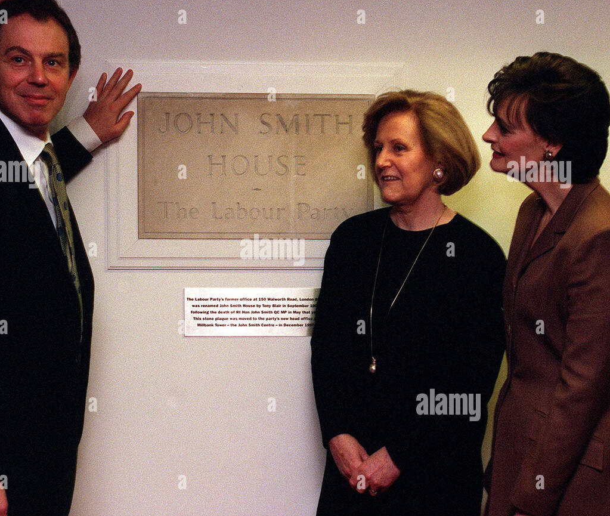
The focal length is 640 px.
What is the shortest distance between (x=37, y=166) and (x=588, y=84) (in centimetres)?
164

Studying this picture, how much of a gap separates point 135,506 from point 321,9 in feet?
6.65

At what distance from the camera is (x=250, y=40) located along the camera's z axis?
2448 millimetres

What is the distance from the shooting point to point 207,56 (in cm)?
244

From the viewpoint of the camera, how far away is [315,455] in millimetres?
2457

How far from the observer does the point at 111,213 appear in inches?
94.2

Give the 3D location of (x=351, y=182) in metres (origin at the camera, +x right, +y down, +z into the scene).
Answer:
(0.18, -0.29, 2.50)

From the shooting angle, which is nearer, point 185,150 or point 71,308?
point 71,308

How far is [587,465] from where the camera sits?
5.79 feet

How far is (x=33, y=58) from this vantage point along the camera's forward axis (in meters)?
1.93

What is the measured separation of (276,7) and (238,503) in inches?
74.9

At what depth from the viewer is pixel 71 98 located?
7.84 feet

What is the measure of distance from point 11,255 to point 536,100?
156cm

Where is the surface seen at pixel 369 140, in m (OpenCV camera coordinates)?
(0.23, -0.41, 2.28)

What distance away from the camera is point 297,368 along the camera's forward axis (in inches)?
96.8

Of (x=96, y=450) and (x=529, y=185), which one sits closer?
(x=529, y=185)

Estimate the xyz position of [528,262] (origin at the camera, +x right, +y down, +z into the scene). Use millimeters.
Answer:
(652, 13, 1905)

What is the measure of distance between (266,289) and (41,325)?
89cm

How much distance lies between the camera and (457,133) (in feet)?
7.09

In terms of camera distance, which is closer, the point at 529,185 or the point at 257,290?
the point at 529,185

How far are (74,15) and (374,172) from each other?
1.27 meters
